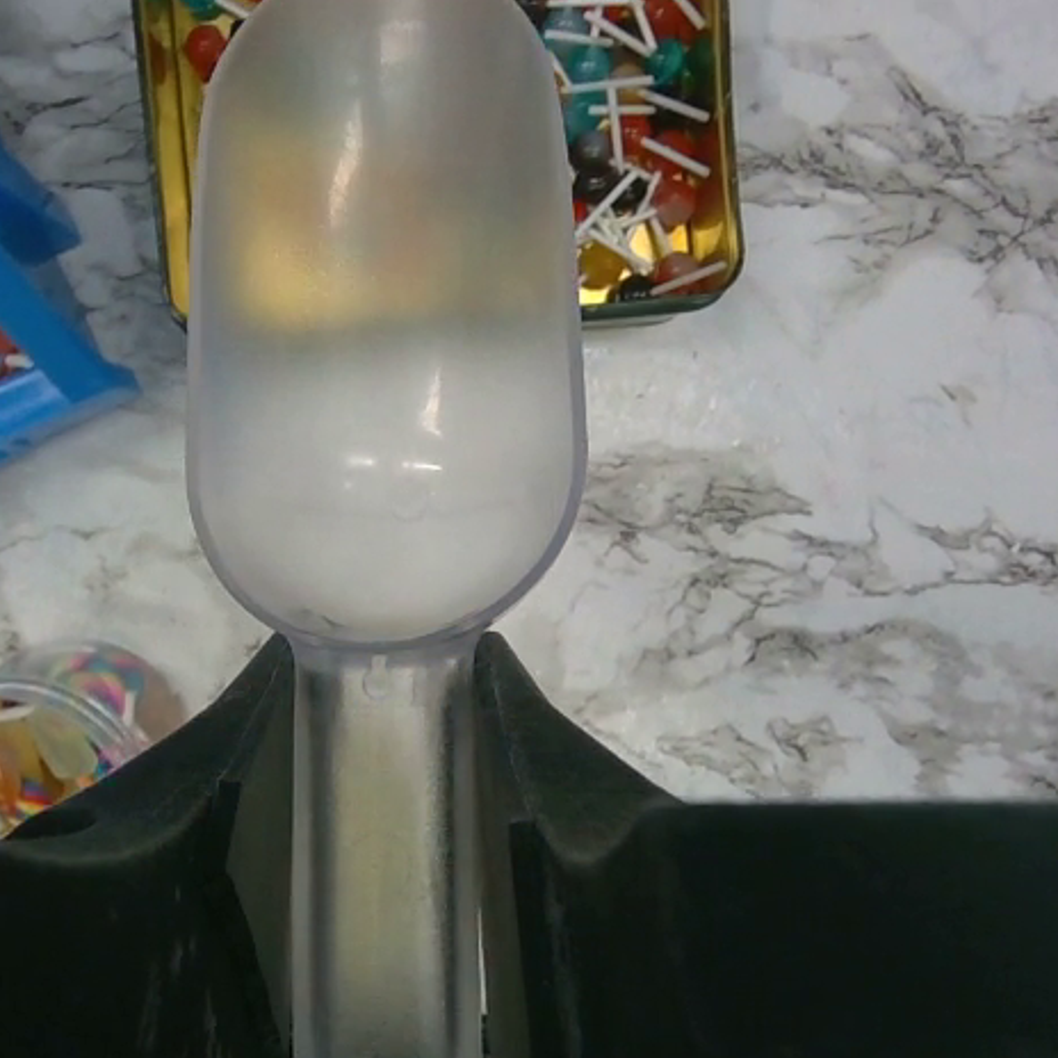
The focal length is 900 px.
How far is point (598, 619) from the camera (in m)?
0.32
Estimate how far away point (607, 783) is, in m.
0.08
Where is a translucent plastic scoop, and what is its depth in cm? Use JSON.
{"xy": [388, 361], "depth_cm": 12.5}
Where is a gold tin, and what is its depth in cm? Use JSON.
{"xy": [169, 85], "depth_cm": 26.2}
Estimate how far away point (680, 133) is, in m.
0.28
